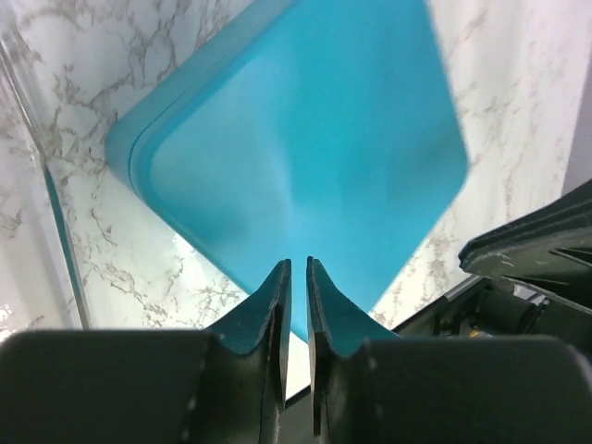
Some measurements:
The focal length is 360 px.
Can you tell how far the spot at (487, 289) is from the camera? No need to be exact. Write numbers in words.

Four hundred eighty-seven millimetres

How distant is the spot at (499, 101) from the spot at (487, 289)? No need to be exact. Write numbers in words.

Two hundred forty-four millimetres

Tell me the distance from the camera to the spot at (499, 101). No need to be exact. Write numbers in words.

Four hundred two millimetres

